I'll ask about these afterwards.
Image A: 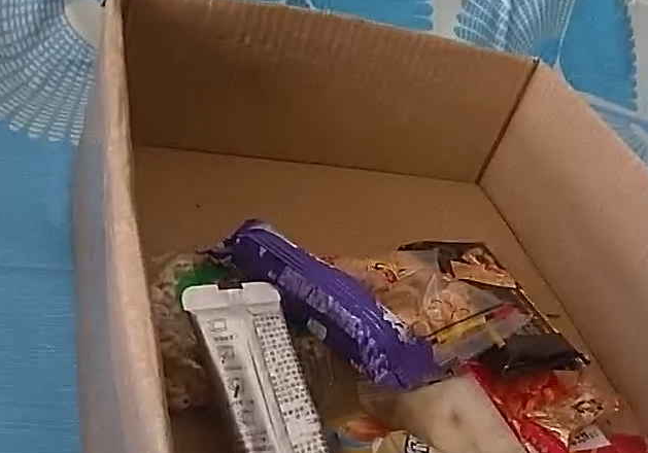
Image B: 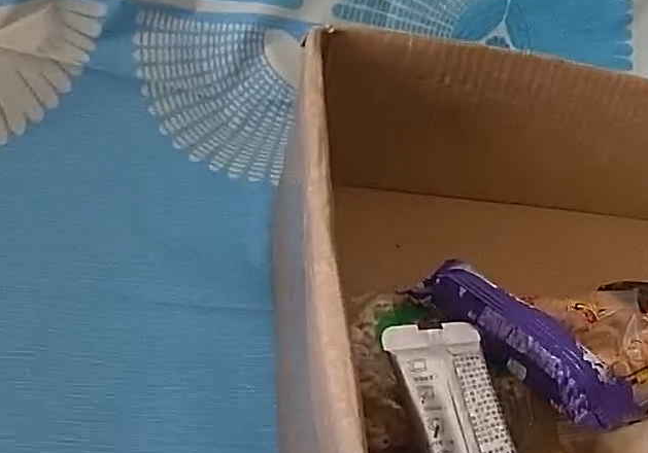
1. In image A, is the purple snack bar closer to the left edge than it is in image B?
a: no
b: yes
b: yes
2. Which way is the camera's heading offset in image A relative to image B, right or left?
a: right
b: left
a: right
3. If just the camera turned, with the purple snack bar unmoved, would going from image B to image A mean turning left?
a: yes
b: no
b: no
